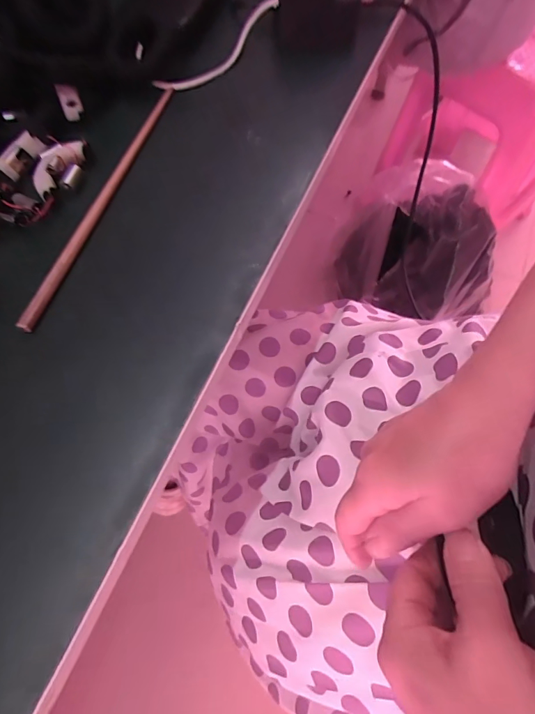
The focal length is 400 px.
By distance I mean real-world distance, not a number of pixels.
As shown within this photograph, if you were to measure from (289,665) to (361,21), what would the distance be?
563 millimetres

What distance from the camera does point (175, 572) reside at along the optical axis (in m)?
0.87

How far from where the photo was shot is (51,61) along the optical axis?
30.7 cm

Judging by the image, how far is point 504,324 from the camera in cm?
21.7

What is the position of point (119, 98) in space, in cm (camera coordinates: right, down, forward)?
(-12.3, -21.5, 33.6)

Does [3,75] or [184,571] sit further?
[184,571]

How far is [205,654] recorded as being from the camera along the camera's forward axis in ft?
2.74

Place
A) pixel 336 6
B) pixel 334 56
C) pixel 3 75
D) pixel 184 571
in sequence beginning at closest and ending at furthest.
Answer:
pixel 3 75 → pixel 336 6 → pixel 334 56 → pixel 184 571

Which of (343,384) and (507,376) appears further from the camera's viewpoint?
(343,384)

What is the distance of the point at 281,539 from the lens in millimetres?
309

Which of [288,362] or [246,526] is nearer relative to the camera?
[246,526]

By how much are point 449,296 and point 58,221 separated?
0.79 m

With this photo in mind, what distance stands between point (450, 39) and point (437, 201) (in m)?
0.31

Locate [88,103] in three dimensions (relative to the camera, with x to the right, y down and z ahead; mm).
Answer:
(-147, -208, 330)

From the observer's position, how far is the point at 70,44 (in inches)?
12.81

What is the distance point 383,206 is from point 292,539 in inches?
31.89

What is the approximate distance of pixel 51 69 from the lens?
30.6 centimetres

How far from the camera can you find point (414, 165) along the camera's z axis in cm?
90.7

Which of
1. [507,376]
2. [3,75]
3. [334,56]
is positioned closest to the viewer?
[507,376]

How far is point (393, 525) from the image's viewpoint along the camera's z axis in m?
0.20

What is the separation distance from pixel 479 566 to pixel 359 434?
12.4cm

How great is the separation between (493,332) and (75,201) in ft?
0.98

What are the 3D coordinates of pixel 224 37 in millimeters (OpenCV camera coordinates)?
(-43, -324, 409)
